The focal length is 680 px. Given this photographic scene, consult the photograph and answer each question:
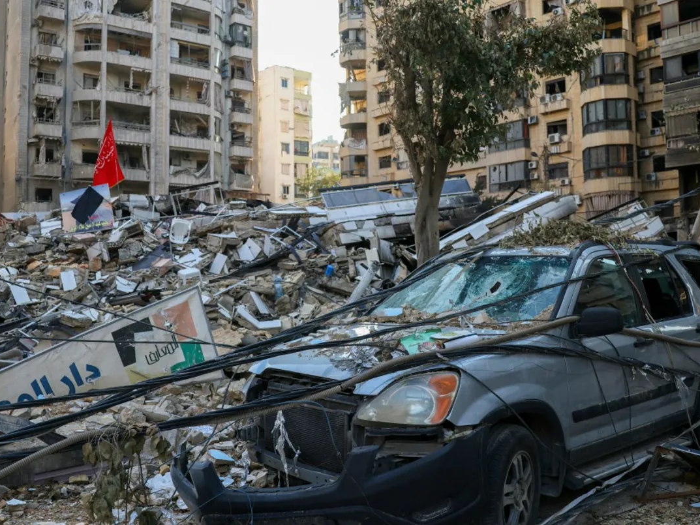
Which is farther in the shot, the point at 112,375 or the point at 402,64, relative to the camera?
the point at 402,64

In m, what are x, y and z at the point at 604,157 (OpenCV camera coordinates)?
(12.96, -5.35, 34.41)

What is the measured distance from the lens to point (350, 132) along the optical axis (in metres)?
50.2

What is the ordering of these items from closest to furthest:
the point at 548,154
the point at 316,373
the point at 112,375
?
the point at 316,373, the point at 112,375, the point at 548,154

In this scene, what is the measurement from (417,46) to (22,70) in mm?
39071

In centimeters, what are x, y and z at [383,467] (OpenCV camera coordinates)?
(16, 101, 332)

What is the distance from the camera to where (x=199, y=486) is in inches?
137

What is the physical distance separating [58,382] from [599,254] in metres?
5.50

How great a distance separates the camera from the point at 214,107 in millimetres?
47016

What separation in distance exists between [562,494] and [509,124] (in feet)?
25.9

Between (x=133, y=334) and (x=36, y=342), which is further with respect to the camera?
(x=36, y=342)

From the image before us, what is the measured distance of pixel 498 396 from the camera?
142 inches

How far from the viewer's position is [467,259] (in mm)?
5327

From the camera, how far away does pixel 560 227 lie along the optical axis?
5398 millimetres

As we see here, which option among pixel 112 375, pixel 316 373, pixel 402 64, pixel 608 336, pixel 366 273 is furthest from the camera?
pixel 366 273

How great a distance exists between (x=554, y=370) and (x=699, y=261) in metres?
2.82

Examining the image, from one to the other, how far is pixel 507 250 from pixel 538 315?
0.95m

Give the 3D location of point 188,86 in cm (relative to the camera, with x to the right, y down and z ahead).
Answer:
(-1112, -1216, 4707)

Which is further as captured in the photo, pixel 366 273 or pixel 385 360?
pixel 366 273

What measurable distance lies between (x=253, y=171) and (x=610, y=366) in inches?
1885

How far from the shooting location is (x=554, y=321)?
4127mm

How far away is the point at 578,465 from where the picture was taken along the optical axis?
4.18m

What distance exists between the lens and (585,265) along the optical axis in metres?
4.69
